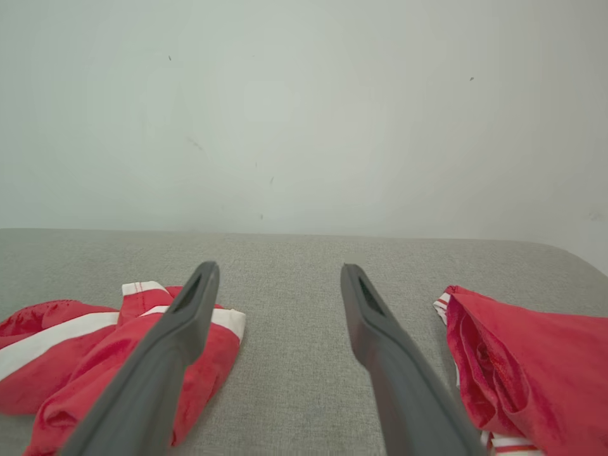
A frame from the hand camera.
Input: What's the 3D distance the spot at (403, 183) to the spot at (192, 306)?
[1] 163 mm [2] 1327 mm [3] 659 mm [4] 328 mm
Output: 3
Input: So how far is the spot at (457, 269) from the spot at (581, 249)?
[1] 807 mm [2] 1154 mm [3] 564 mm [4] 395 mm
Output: 3
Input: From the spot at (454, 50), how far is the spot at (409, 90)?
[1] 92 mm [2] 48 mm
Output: 1
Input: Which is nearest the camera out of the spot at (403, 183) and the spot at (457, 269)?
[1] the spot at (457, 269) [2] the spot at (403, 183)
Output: 1
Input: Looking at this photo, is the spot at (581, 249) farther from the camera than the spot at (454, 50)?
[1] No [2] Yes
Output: 2
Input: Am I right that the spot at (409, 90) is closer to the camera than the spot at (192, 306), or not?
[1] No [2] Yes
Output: 1
